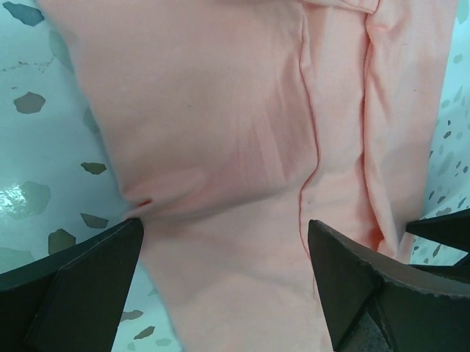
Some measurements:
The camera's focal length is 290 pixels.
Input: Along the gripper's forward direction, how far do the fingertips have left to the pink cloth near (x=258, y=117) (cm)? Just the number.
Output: 4.8
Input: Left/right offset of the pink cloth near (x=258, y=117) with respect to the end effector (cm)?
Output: right 1.9
